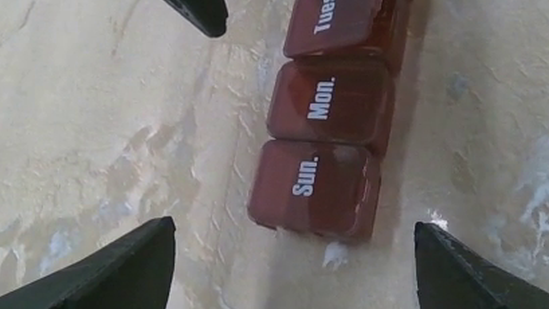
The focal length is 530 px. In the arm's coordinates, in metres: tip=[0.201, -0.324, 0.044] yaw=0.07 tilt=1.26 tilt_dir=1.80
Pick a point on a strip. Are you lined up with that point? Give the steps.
Strip: at (349, 16)
Where the gripper would land if it went straight down: (340, 259)
Offset right in the image ≈ 0.018 m
Offset up in the image ≈ 0.071 m
Image right, in the arm's axes = (cos(yaw), sin(yaw)) = (cos(0.07), sin(0.07)) = (0.998, 0.070)
Image up, in the arm's axes = (-sin(yaw), cos(yaw)) = (-0.070, 0.998)
Move = offset right × image right + offset up × image up = 0.018 × (0.998, 0.070) + 0.071 × (-0.070, 0.998) = (0.013, 0.072) m
Target = tip + move = (0.201, -0.324) + (0.013, 0.072) = (0.214, -0.252) m
Length of the move = √(0.013² + 0.072²) = 0.073 m
Lined up (within 0.02 m)? 0.073 ≥ 0.02, so no
